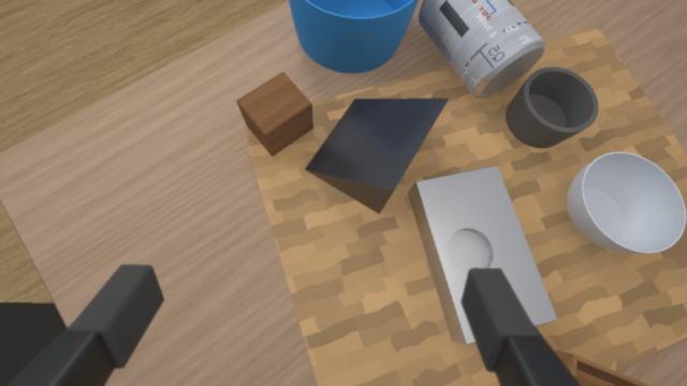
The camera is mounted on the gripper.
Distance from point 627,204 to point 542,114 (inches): 4.6 in
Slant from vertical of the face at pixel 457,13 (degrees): 42°
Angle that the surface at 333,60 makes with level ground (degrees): 83°
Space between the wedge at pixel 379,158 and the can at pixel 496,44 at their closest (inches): 2.2 in
